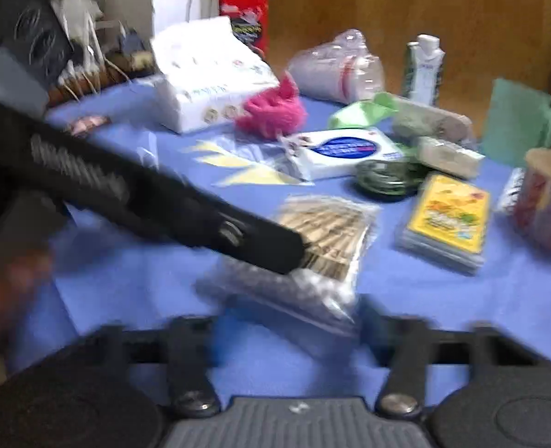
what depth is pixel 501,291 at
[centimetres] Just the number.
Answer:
15.9
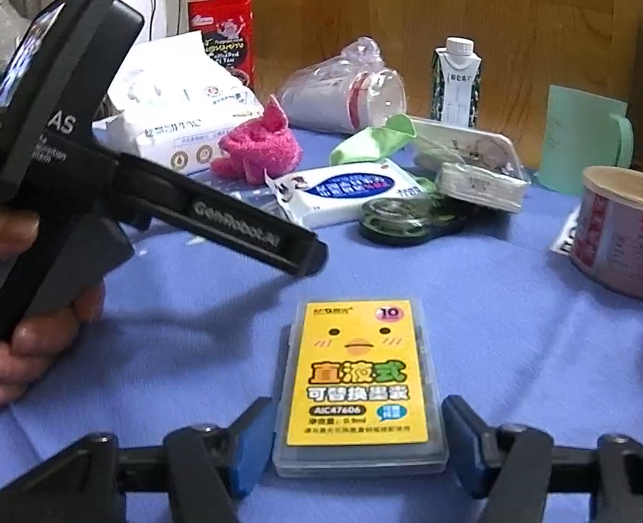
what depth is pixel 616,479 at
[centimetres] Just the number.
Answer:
6.3
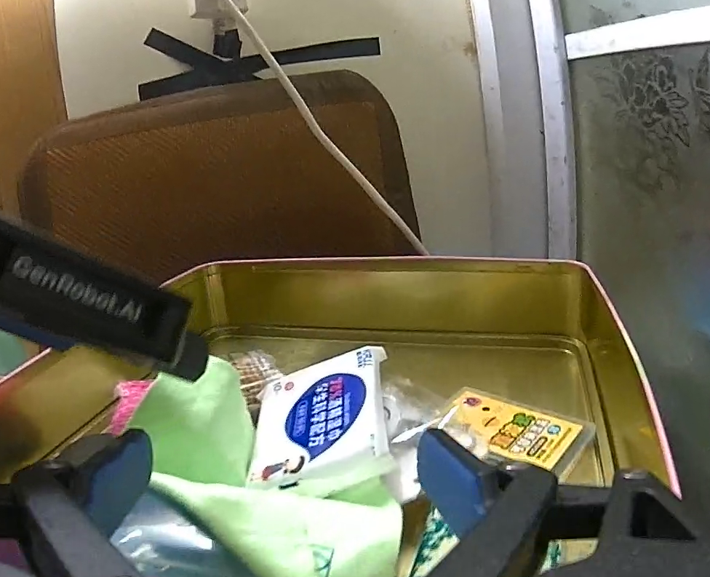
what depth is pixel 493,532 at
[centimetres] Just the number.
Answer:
7.1
